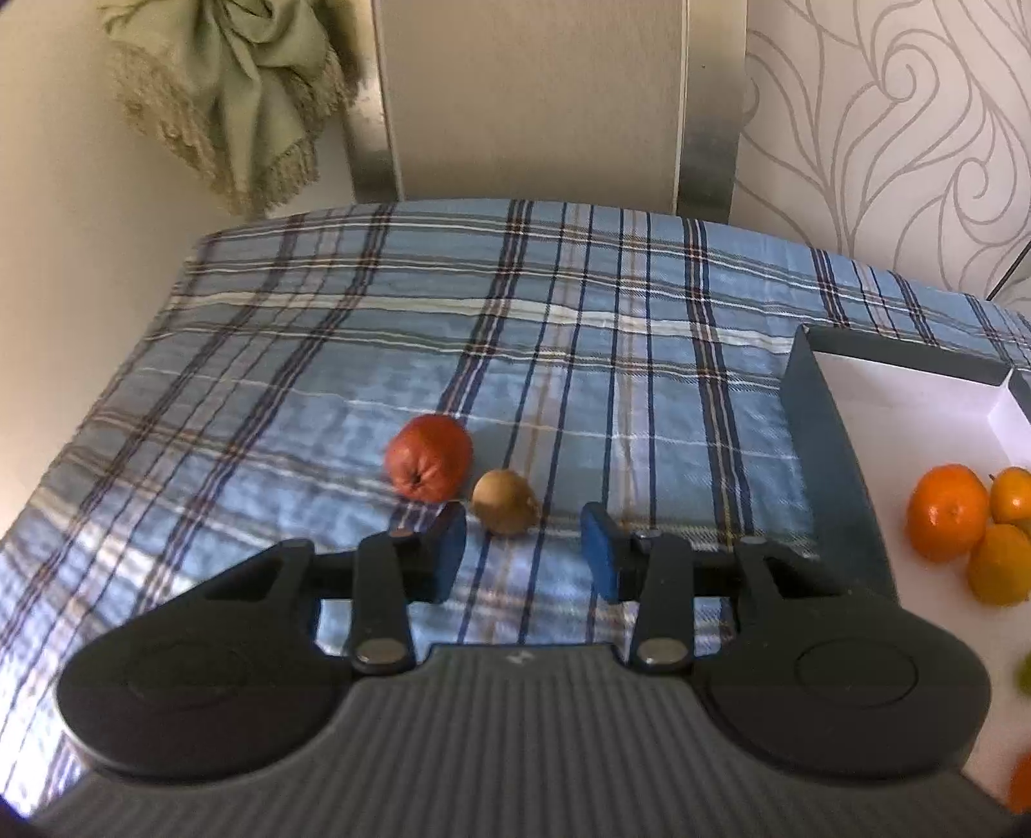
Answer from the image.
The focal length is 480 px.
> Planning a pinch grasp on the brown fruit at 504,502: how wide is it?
2.2 cm.
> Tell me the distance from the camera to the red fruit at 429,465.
17.4 cm.
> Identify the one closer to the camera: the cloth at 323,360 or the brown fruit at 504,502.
The brown fruit.
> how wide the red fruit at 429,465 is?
3.4 cm.
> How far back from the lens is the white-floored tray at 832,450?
15.3 cm.
